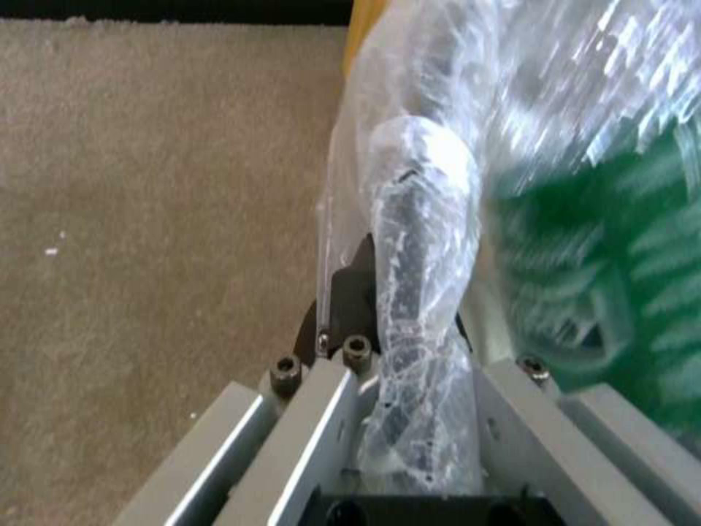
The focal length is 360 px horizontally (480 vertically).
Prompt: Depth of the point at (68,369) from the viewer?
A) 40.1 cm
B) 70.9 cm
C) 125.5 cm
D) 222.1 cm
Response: A

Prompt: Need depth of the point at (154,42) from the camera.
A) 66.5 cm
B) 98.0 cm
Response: A

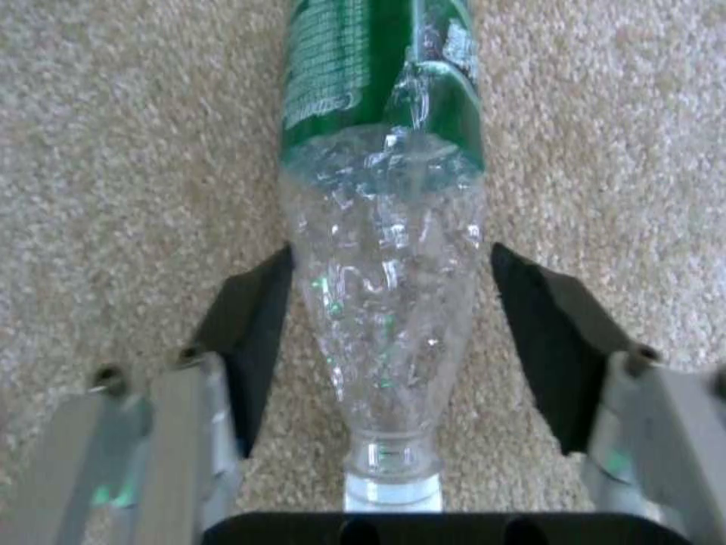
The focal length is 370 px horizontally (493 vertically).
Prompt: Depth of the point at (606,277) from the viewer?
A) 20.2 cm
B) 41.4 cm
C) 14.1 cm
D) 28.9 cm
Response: C

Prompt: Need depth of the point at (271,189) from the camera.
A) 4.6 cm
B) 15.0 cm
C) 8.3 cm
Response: B

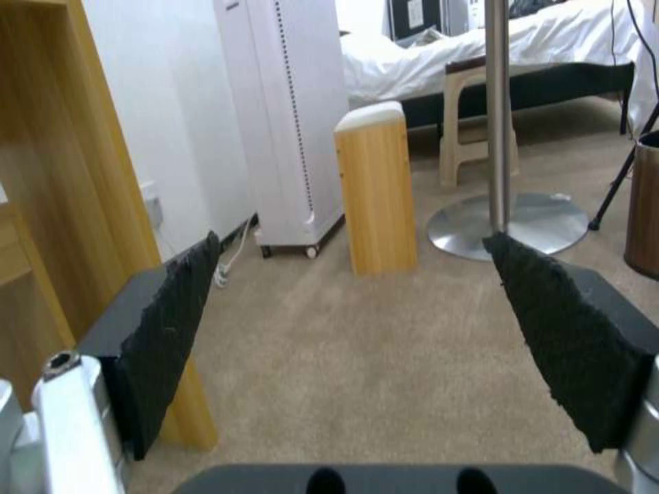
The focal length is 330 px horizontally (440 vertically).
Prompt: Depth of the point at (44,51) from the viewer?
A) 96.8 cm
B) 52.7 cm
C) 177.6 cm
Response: B

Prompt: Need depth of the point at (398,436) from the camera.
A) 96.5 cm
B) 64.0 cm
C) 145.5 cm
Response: B

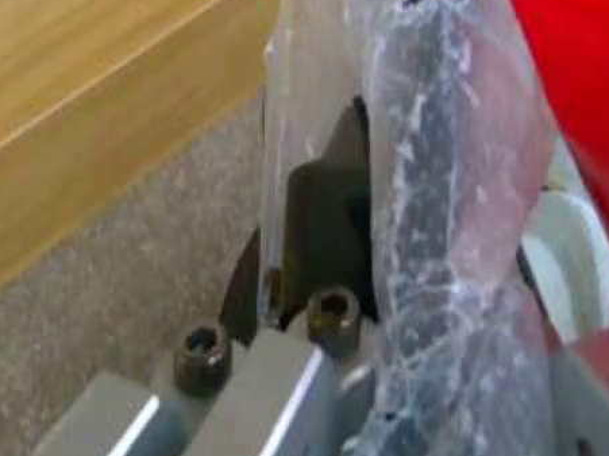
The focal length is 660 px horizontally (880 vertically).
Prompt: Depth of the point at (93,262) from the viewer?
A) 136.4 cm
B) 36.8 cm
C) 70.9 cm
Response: B

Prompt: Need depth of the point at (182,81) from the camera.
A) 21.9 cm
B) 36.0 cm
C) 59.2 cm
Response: B

